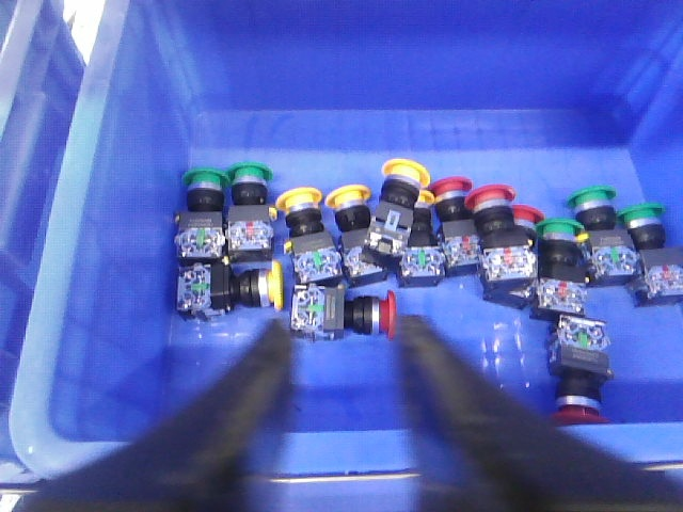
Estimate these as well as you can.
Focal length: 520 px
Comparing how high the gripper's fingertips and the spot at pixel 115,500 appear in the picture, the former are higher.
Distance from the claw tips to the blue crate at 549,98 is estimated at 43 centimeters.
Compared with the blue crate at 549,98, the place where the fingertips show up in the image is lower.
